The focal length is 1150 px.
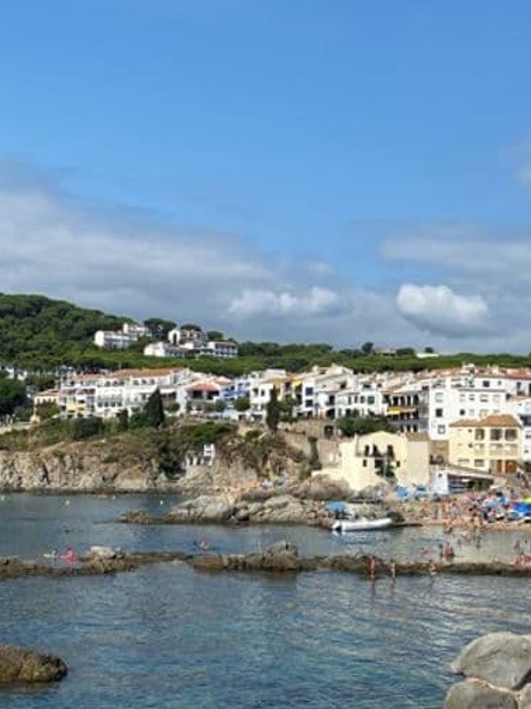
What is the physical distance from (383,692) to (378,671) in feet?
10.8

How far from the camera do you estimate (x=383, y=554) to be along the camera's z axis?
241ft

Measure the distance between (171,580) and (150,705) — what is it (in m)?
30.1

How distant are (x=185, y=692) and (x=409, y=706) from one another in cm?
650

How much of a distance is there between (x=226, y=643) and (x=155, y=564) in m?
27.0

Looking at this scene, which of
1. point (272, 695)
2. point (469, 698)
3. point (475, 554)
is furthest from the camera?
point (475, 554)

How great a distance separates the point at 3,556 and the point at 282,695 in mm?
43857

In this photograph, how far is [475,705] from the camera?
73.6ft

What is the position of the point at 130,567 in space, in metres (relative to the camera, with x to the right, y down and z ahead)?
(-7.56, 12.13, 66.10)

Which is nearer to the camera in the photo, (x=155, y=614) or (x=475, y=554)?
(x=155, y=614)

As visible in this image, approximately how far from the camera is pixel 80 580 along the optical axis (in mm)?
60972

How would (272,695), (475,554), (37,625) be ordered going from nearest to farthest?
(272,695)
(37,625)
(475,554)

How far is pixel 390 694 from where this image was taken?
1278 inches

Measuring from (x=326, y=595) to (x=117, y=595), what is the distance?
9.85 meters

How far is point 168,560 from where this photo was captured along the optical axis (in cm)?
7033

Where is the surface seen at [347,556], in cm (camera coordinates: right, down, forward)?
(500, 1234, 6986)

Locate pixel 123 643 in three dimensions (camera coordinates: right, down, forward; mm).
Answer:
(-5017, 10355, 41660)

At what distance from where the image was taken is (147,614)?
49082mm

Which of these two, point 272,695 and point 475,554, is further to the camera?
point 475,554

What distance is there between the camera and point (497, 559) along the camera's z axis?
69590mm

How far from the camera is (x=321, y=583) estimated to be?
6060 centimetres

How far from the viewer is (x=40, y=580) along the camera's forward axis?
2385 inches
